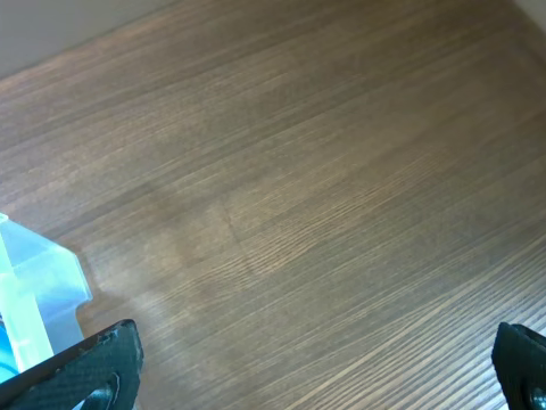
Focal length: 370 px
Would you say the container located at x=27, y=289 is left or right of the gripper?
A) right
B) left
B)
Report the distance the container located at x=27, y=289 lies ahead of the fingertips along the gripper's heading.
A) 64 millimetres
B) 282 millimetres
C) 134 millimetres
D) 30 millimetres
C)
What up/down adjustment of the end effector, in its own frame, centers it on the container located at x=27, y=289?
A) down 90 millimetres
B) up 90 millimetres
A)
